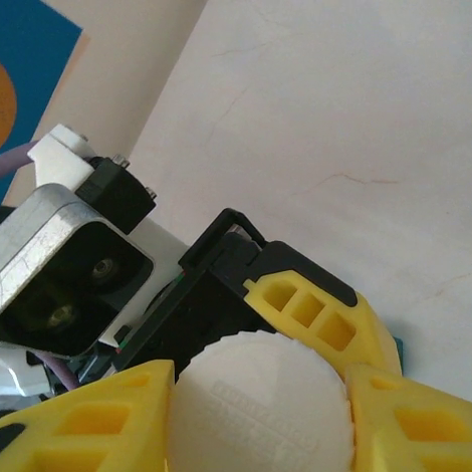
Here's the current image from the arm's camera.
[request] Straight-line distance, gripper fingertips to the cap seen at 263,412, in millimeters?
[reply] 16 mm
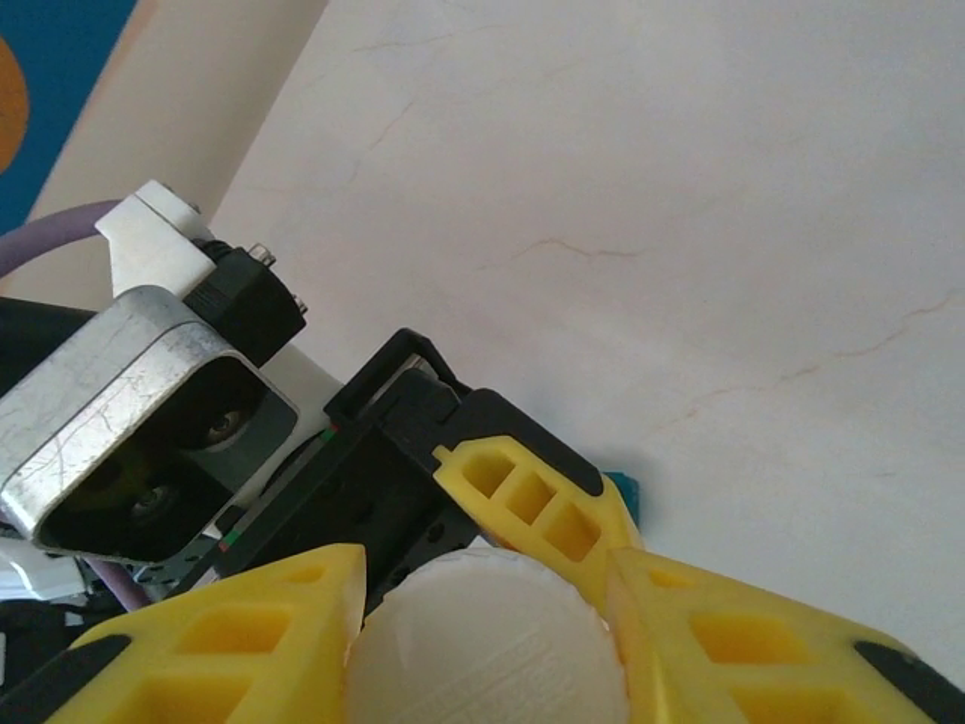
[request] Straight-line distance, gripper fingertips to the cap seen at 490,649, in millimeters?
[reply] 17 mm
